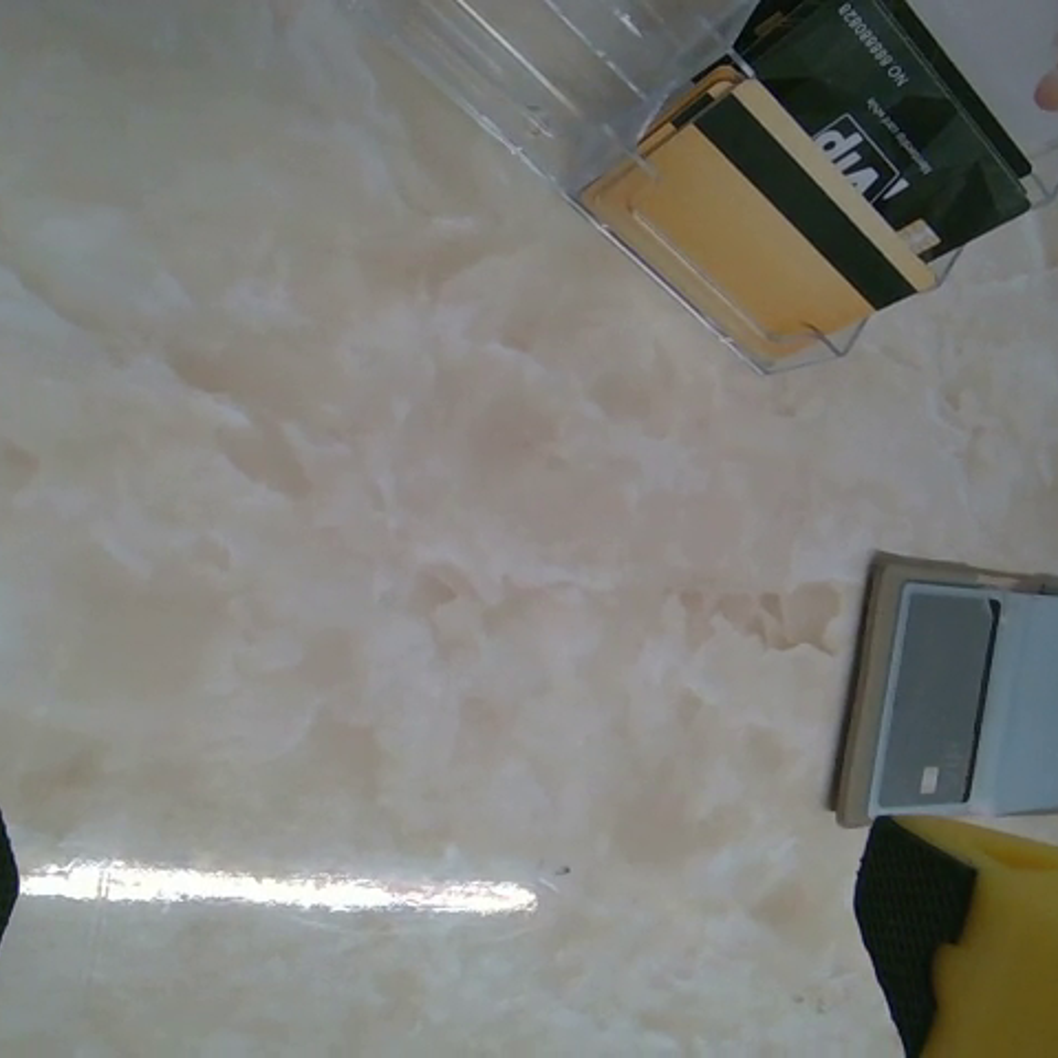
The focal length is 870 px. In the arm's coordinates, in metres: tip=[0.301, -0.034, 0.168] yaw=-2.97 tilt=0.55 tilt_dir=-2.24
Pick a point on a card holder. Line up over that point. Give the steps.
Card holder: pixel (735, 208)
Where the gripper would land: (195, 612)
Error right in the image ≈ 0.146 m
Error up in the image ≈ 0.113 m
Image right, in the arm's axes = (cos(yaw), sin(yaw)) = (cos(-2.97), sin(-2.97)) = (-0.985, -0.171)
Image up, in the arm's axes = (-sin(yaw), cos(yaw)) = (0.171, -0.985)
Move = error right × image right + error up × image up = 0.146 × (-0.985, -0.171) + 0.113 × (0.171, -0.985) = (-0.124, -0.136) m
New position = tip + move = (0.301, -0.034) + (-0.124, -0.136) = (0.177, -0.170) m
Length of the move = √((-0.124)² + (-0.136)²) = 0.184 m
Lined up before moving (within 0.02 m)? 0.184 ≥ 0.02, so no
